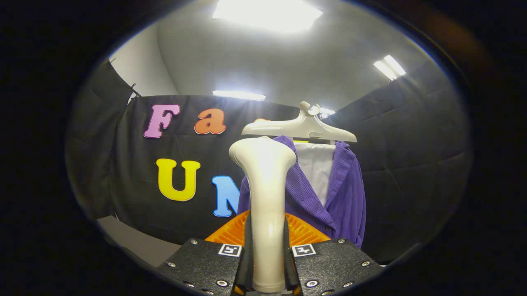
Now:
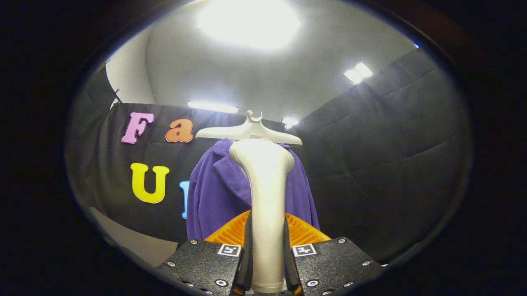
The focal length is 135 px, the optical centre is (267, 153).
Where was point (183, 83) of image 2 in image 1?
[206, 73]
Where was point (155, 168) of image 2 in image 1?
[184, 163]
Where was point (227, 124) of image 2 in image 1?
[263, 114]
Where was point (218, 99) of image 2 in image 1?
[245, 87]
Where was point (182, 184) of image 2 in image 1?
[215, 179]
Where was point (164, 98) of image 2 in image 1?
[186, 89]
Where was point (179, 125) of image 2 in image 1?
[209, 115]
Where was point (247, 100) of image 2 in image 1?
[278, 89]
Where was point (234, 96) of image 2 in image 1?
[264, 85]
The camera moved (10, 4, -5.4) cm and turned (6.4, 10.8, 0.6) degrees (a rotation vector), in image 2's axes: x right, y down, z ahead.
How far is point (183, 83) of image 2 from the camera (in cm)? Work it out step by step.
In image 1: (206, 73)
Lens distortion: too large to triangulate
Estimated depth ≈ 168.3 cm
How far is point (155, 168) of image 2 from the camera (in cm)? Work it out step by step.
In image 1: (184, 163)
Lens distortion: too large to triangulate
Estimated depth ≈ 66.0 cm
